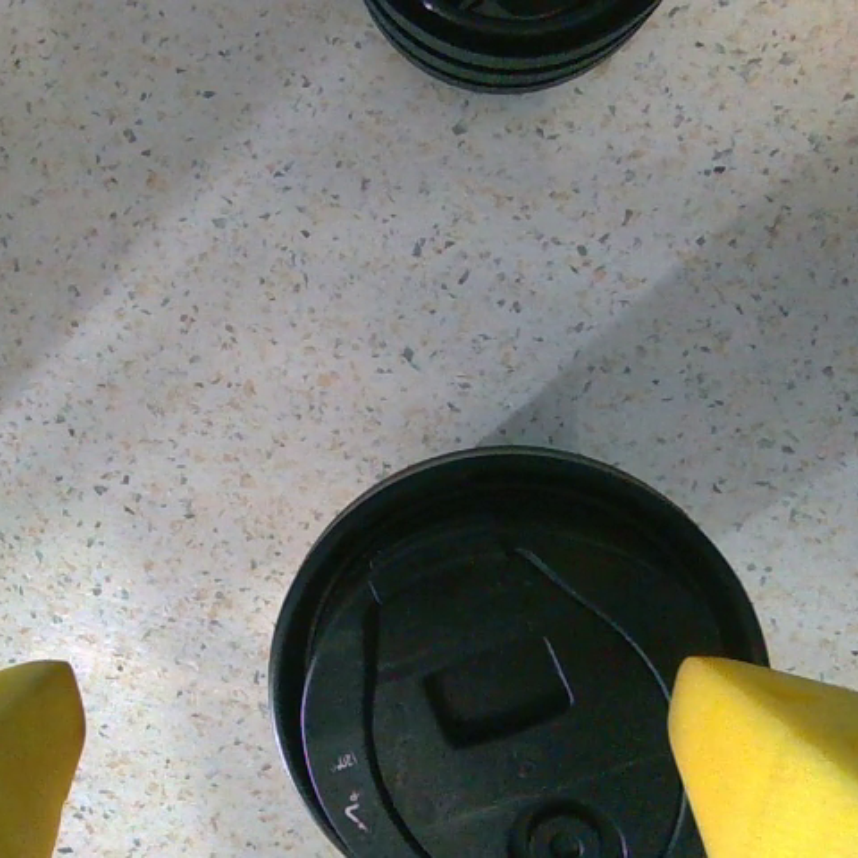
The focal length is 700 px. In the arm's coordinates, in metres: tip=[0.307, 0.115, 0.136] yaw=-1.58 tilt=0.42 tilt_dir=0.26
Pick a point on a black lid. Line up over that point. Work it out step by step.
Black lid: at (490, 626)
Spot straight below the gripper: (388, 642)
Offset right in the image ≈ 0.016 m
Offset up in the image ≈ 0.002 m
Image right, in the arm's axes = (cos(yaw), sin(yaw)) = (cos(-1.58), sin(-1.58)) = (-0.009, -1.000)
Image up, in the arm's axes = (-sin(yaw), cos(yaw)) = (1.000, -0.009)
Move = offset right · image right + offset up · image up = 0.016 · (-0.009, -1.000) + 0.002 · (1.000, -0.009) = (0.002, -0.016) m
New position = tip + move = (0.307, 0.115) + (0.002, -0.016) = (0.309, 0.099) m
Distance to move = √(0.002² + (-0.016)²) = 0.016 m
Lined up to begin with (within 0.02 m)? 0.016 < 0.02, so yes
